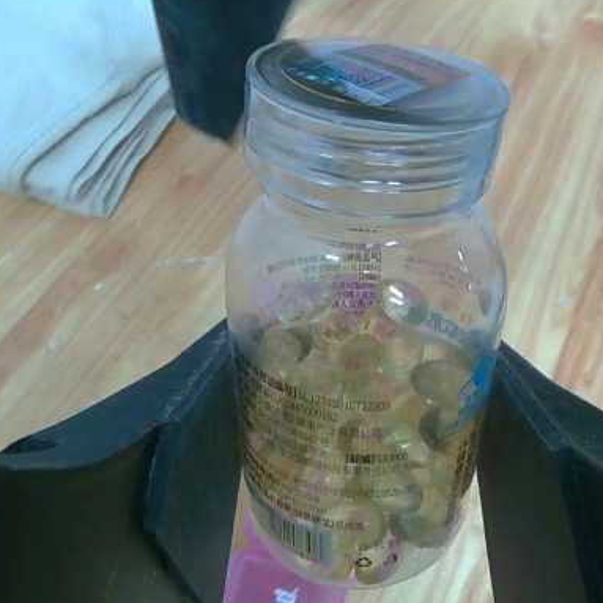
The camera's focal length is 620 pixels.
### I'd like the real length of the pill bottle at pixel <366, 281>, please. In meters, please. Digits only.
0.098

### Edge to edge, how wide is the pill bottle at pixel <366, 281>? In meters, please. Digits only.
0.048

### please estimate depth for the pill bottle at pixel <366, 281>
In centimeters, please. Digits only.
9.3

